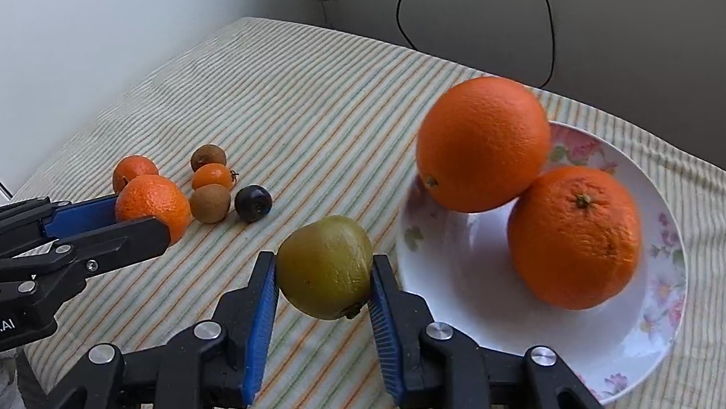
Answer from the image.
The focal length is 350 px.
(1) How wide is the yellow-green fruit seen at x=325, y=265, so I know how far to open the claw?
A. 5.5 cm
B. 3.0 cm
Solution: B
